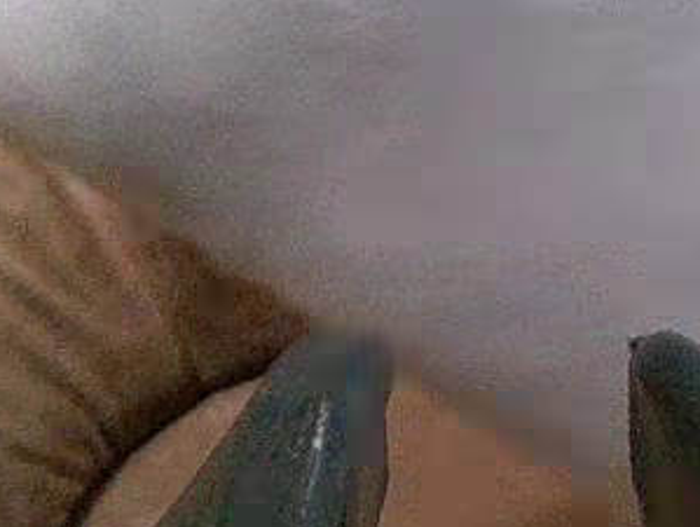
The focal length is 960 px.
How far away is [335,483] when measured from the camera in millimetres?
71

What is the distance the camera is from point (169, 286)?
2.149 feet

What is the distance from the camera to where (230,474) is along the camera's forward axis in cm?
7.3

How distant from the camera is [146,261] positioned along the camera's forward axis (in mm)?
644

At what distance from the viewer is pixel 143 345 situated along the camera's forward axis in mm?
654

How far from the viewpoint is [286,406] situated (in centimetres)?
7.9

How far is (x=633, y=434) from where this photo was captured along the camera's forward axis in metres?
0.104

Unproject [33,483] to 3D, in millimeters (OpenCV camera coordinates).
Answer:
(-189, 133, 589)

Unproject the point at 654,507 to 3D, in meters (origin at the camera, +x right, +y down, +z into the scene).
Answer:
(0.030, 0.024, 0.092)

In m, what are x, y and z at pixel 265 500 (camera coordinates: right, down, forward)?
(-0.006, 0.017, 0.070)

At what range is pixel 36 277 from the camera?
0.596 meters

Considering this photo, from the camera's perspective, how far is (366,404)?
0.082 meters
